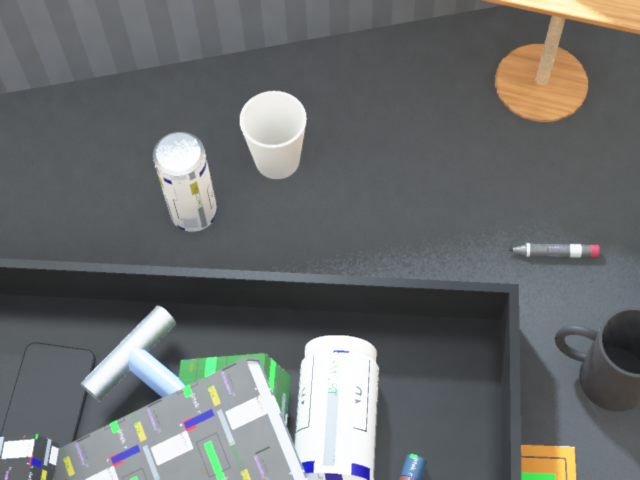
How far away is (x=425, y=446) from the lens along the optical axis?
115.8cm

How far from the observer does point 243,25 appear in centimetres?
134.5

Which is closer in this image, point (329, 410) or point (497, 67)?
point (329, 410)

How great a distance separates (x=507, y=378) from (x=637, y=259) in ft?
0.760

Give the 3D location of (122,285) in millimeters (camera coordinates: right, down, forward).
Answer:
(-208, 48, 1202)

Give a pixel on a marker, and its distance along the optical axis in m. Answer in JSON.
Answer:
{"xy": [558, 250], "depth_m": 1.244}

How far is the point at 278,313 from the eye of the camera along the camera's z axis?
1227 millimetres

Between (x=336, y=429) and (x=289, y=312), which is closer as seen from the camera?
(x=336, y=429)

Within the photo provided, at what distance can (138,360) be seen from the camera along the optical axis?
1.138m

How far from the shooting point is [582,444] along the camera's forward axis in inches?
45.67

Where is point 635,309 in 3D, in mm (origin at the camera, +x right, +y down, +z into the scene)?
(308, 68, 1112)

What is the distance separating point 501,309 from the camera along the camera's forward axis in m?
1.193

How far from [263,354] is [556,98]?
49.0 cm

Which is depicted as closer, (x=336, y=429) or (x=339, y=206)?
(x=336, y=429)

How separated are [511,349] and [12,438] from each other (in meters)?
0.487

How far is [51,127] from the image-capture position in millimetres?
1346

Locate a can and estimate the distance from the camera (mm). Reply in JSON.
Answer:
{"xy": [185, 181], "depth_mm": 1174}

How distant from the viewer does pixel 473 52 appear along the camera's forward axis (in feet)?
4.527

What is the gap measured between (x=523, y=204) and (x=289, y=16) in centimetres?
35.3
